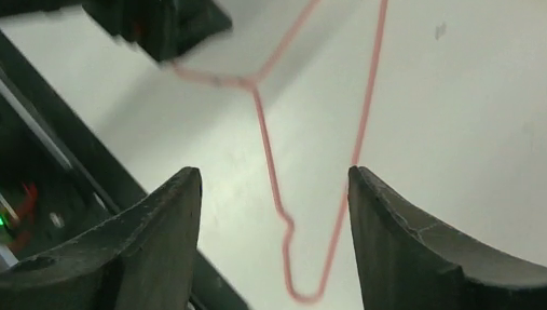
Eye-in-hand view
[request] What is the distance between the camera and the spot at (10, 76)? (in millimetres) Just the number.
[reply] 553
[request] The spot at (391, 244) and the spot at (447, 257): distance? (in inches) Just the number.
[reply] 0.6
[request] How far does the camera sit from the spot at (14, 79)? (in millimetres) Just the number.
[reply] 552
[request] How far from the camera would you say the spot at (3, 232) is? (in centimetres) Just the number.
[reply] 51.4
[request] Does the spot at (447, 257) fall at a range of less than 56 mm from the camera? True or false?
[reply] false
